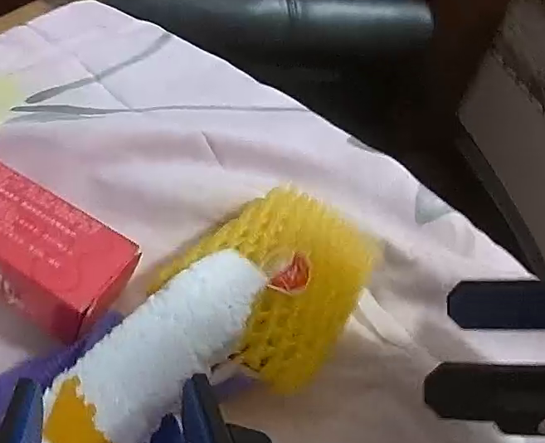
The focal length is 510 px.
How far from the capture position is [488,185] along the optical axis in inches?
37.90

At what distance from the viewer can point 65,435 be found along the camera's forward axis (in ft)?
0.36

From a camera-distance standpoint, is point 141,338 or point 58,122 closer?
point 141,338

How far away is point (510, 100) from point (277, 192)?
0.83 metres

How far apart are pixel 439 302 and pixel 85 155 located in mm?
165

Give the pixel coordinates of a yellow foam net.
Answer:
(285,299)

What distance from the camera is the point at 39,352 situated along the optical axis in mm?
159

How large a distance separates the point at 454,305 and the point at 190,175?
12.0 cm

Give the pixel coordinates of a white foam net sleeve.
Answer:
[162,364]

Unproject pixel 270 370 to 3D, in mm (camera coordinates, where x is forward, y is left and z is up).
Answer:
(152, 0, -45)

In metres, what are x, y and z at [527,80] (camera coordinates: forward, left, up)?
(0.813, -0.475, 0.250)

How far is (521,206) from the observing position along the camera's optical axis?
2.955ft

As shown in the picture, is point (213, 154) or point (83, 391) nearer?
point (83, 391)

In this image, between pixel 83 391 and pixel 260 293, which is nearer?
pixel 83 391

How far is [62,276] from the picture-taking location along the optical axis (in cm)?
14.7

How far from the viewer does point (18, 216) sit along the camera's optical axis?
15.7cm

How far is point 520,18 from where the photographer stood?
788 millimetres

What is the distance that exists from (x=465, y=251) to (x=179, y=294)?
0.16 m

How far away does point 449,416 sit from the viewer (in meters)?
0.14
